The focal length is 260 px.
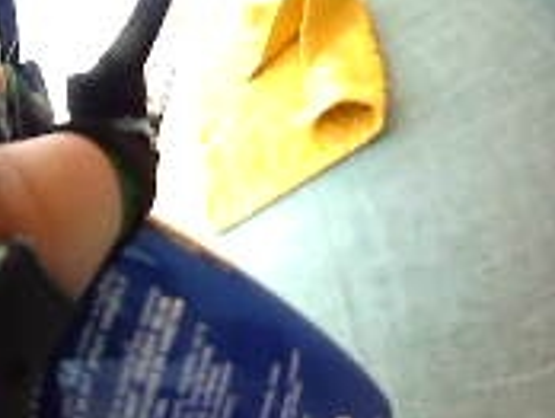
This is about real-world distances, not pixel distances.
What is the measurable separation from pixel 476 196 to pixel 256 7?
34.2 centimetres

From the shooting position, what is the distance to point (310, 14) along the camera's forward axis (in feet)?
0.570

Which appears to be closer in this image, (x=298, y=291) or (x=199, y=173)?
(x=298, y=291)

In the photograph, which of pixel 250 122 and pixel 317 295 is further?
pixel 250 122

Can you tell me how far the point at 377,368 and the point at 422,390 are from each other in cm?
3.2

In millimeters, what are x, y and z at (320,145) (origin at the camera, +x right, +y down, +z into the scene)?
(31, -47, 188)

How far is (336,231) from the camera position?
0.568 ft

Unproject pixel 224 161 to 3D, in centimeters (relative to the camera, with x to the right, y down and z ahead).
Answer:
(-5.9, -5.4, 29.0)

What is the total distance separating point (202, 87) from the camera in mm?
383

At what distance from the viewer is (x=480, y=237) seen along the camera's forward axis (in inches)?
4.19

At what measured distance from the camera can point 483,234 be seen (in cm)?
10.5

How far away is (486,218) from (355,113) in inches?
4.25

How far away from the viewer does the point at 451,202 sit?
121mm

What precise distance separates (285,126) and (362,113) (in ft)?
0.246

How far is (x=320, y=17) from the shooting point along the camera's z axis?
177 mm

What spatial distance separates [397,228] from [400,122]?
0.067 meters

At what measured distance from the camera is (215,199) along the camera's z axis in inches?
11.66

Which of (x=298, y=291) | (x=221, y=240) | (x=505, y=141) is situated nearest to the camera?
(x=505, y=141)

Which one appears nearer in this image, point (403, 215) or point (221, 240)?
point (403, 215)

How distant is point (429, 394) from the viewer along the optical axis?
106 mm

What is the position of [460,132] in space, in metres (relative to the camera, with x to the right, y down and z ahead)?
(0.102, -0.045, 0.120)

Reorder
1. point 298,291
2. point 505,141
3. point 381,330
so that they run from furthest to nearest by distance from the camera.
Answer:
point 298,291 > point 381,330 > point 505,141

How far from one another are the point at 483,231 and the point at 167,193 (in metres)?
0.452
